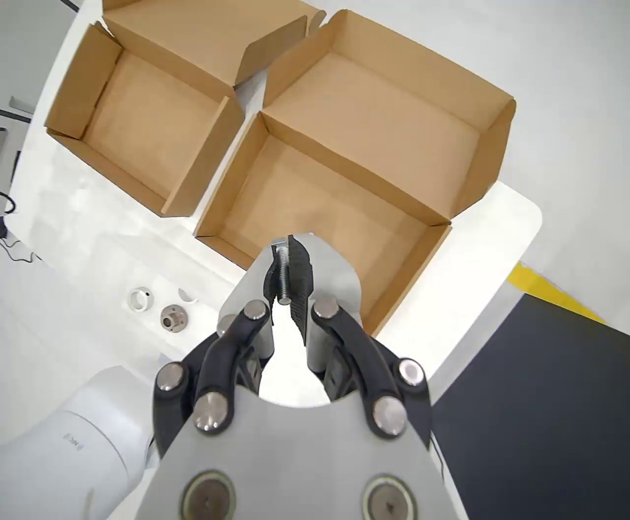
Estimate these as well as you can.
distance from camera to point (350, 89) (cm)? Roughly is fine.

approximately 38 centimetres

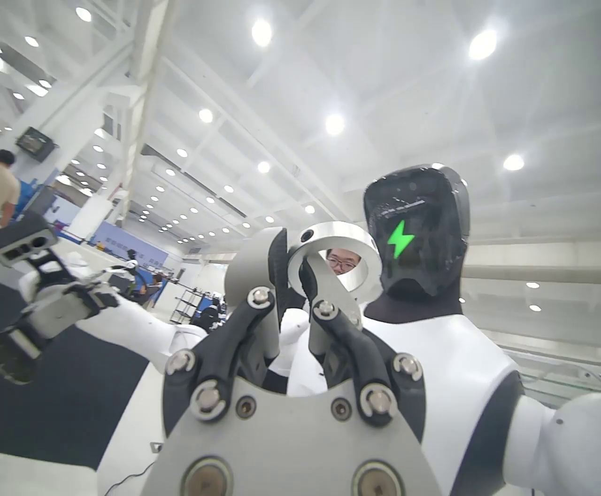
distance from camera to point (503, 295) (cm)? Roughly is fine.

approximately 549 centimetres

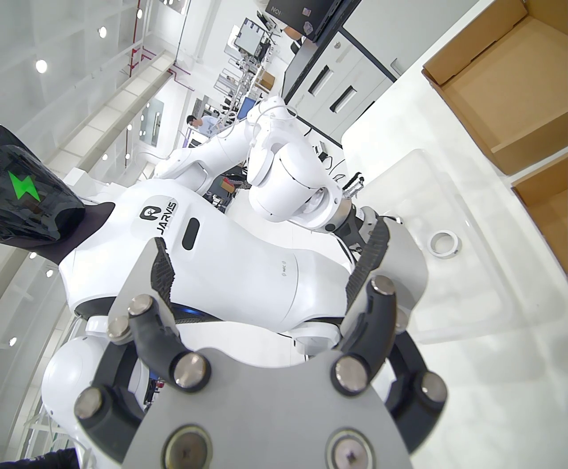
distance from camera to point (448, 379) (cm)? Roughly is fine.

approximately 29 centimetres

